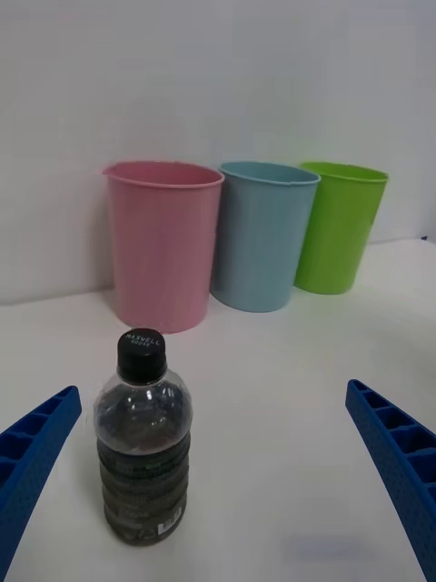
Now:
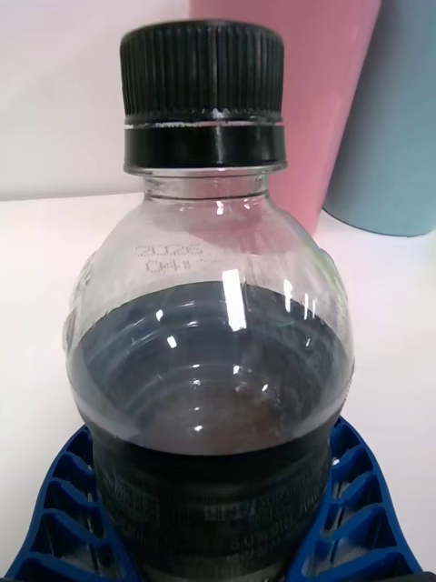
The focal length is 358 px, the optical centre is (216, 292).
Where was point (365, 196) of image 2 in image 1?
[236, 288]
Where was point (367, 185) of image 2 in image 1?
[236, 281]
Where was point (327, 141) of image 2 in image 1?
[202, 264]
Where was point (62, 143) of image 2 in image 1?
[17, 266]
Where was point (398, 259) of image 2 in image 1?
[259, 329]
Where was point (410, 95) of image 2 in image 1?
[249, 232]
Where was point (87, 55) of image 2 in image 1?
[37, 211]
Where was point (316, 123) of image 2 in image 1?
[192, 257]
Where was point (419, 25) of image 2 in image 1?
[246, 197]
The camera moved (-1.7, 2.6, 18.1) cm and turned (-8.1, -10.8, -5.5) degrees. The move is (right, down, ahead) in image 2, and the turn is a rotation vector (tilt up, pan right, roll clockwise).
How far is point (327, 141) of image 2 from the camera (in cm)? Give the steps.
In image 1: (202, 264)
Lens distortion: small
Corrected for the turn = (202, 264) rotated by (8.1, 10.8, 5.5) degrees = (276, 214)
Shift in y = 214 - 141 = 73 px
Pixels from centre = 214 - 292 = -78 px
Depth = (focal length × move down - pixels from centre × move ahead) / shift = (358 × 2.6 - (-78) × 18.1) / 73 = (930.8 - (-1411.8)) / 73 = 2342.6 / 73 = 32.1 cm
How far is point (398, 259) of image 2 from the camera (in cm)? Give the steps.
In image 1: (259, 329)
Lens distortion: small
Corrected for the turn = (259, 329) rotated by (8.1, 10.8, 5.5) degrees = (328, 286)
Shift in x = 328 - 398 = -70 px
Pixels from centre = 328 - 216 = 112 px
Depth = (focal length × move right - pixels from centre × move ahead) / shift = (358 × (-1.7) - 112 × 18.1) / (-70) = (-608.6 - 2027.2) / (-70) = -2635.8 / (-70) = 37.7 cm
